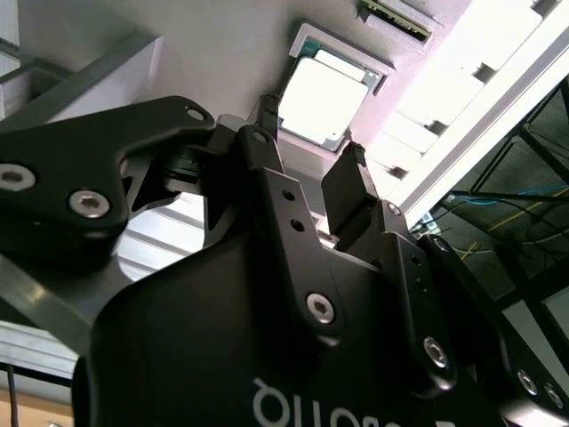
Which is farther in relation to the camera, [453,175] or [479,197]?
[479,197]

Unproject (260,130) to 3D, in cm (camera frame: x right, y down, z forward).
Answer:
(-0.8, -2.9, 12.5)

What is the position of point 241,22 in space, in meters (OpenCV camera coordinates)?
(-0.022, -0.103, 0.190)

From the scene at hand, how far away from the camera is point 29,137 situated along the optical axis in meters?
0.07

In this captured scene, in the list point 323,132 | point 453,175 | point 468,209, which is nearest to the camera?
point 323,132

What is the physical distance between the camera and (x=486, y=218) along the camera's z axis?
4.185 feet

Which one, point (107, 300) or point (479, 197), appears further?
point (479, 197)

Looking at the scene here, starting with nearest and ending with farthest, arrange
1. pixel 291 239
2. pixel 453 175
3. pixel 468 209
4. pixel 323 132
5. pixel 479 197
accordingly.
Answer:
pixel 291 239 → pixel 323 132 → pixel 453 175 → pixel 479 197 → pixel 468 209

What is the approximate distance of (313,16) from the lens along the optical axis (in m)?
0.19

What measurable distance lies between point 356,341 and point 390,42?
0.562 ft

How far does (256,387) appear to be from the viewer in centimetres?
6.0

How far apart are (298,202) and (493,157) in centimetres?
126.9

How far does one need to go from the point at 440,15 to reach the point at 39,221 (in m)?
0.20

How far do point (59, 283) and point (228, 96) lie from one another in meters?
0.17

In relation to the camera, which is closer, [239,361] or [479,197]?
[239,361]

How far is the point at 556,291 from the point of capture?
1062 mm

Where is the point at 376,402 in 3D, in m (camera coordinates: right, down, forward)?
(0.018, 0.037, 0.069)

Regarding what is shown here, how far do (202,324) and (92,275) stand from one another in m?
0.03

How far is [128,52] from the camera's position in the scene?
0.17 meters

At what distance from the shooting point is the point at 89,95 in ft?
0.45

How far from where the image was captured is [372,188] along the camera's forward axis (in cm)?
14.8

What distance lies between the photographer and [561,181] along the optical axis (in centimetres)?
118.2

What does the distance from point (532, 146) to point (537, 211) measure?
32.6 centimetres
